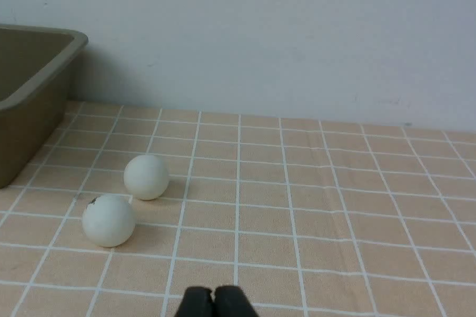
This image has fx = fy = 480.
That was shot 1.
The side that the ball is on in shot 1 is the left.
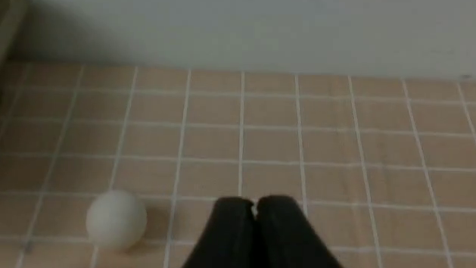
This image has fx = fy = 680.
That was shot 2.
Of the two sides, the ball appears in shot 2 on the left.
